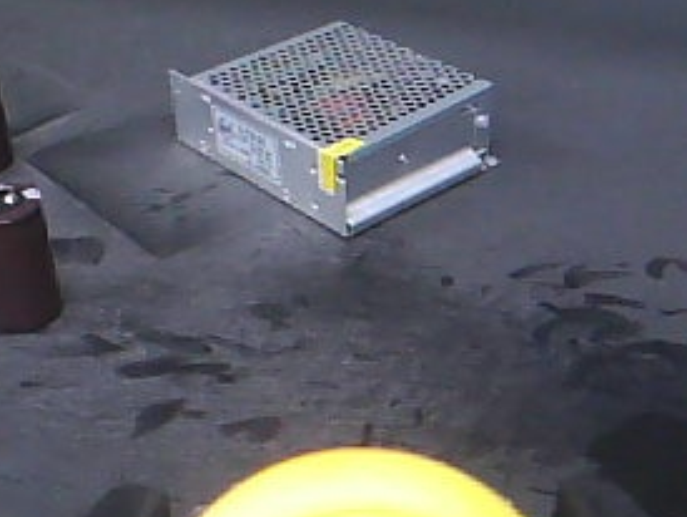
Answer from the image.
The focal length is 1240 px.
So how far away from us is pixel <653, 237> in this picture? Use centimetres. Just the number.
53.3
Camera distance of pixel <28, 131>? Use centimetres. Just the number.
63.4
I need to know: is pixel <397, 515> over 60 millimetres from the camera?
yes
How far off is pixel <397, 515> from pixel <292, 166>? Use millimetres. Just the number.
447
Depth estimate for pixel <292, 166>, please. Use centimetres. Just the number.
54.7
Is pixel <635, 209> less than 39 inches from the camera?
yes
